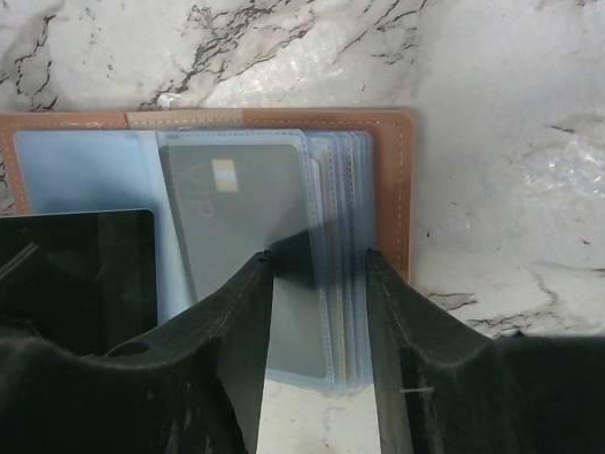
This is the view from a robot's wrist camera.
Q1. From fingertips to the grey credit card at <227, 223>, what's the distance?
A) 2cm B) 3cm
A1. B

